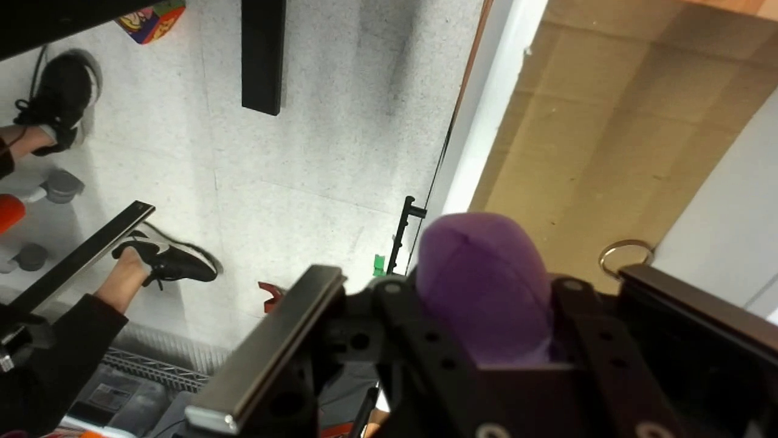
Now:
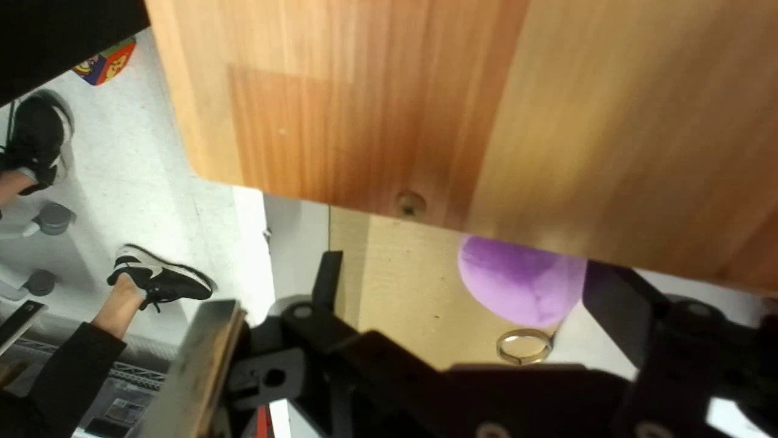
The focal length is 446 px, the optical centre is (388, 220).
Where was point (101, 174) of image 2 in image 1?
[121, 143]
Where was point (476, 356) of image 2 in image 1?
[576, 270]
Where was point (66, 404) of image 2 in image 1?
[62, 376]
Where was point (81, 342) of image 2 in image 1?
[84, 313]
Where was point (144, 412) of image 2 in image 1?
[131, 398]
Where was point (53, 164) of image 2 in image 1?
[74, 126]
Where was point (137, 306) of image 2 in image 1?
[141, 282]
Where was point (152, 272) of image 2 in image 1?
[158, 249]
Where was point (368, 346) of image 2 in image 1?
on the gripper
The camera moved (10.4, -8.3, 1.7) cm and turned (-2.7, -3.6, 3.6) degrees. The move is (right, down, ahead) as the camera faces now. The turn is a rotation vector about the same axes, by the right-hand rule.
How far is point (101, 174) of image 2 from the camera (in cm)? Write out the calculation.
Match in image 1: (121, 143)
Lens distortion: small
With the camera's turn undone = (121, 143) rotated by (2.7, 3.6, -3.6) degrees = (151, 140)
Shift in x = 151 - 101 = 50 px
Pixels from centre = 151 - 388 = -237 px
Depth = (focal length × move right - pixels from centre × move ahead) / shift = (446 × 10.4 - (-237) × 1.7) / 50 = (4638.4 - (-402.9)) / 50 = 5041.3 / 50 = 100.8 cm
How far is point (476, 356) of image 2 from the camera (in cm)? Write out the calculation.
Match in image 1: (576, 270)
Lens distortion: small
With the camera's turn undone = (576, 270) rotated by (2.7, 3.6, -3.6) degrees = (611, 237)
Shift in x = 611 - 476 = 135 px
Pixels from centre = 611 - 388 = 223 px
Depth = (focal length × move right - pixels from centre × move ahead) / shift = (446 × 10.4 - 223 × 1.7) / 135 = (4638.4 - 379.1) / 135 = 4259.3 / 135 = 31.6 cm
